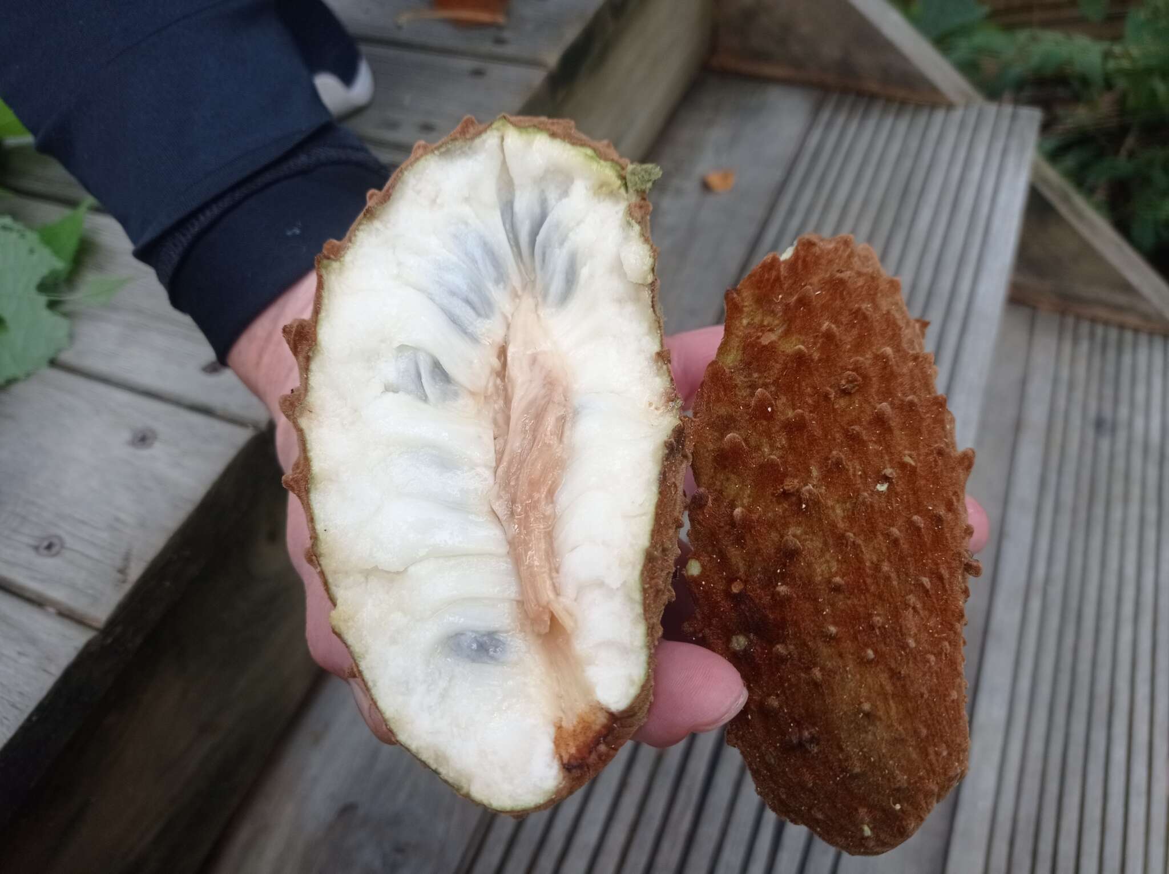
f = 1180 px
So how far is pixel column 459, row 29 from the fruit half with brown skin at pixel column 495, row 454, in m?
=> About 0.296 meters
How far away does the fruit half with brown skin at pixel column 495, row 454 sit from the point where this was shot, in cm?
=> About 27.7 centimeters
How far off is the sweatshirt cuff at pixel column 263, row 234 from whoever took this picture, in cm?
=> About 34.7 centimeters
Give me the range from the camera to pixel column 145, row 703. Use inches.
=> About 14.2 inches
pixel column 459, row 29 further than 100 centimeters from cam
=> No
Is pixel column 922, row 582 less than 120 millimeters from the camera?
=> No
